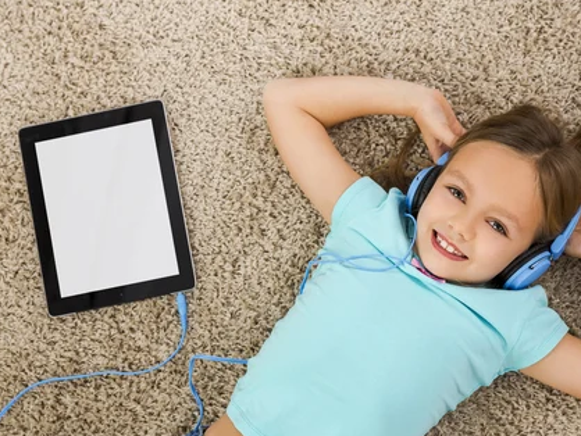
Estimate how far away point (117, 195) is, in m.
1.032
